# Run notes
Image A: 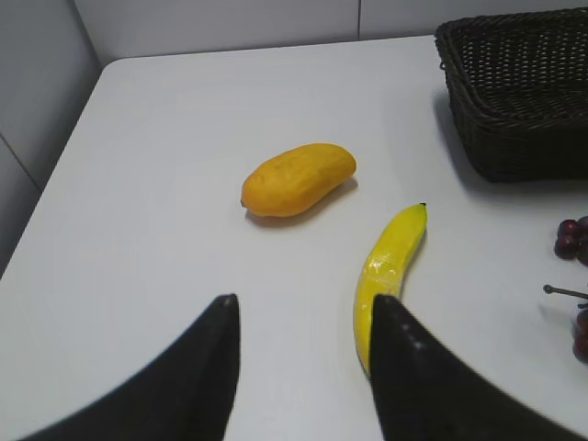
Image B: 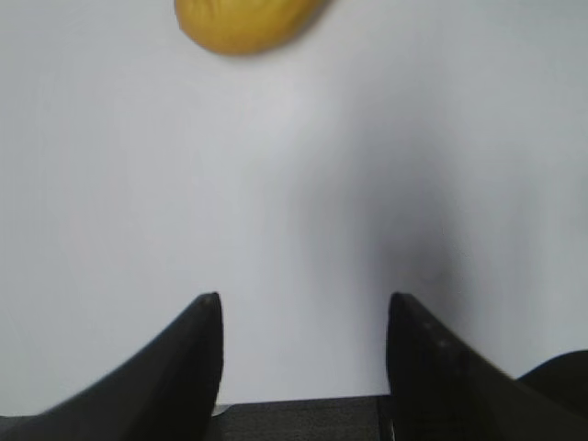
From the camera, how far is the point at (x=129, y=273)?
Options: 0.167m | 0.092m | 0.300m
0.300m
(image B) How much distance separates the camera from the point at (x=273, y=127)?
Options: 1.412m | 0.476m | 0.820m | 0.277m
0.277m
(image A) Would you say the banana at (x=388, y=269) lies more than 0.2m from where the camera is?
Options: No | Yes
Yes
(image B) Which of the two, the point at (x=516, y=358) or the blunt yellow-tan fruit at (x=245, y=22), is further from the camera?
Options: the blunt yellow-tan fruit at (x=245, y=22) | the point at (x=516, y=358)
the point at (x=516, y=358)
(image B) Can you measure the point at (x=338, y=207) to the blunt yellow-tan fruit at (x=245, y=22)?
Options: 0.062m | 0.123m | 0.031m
0.123m
